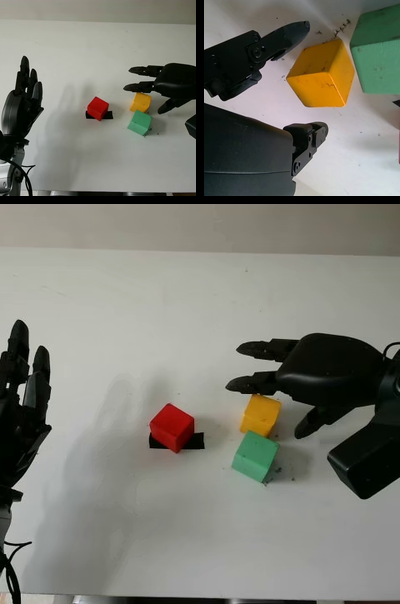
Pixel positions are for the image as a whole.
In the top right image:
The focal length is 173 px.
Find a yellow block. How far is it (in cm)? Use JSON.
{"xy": [321, 79], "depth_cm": 14.7}
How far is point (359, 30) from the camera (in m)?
0.133
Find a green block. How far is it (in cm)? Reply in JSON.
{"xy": [384, 52], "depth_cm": 11.5}
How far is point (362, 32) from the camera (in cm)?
12.9
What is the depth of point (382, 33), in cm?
11.7
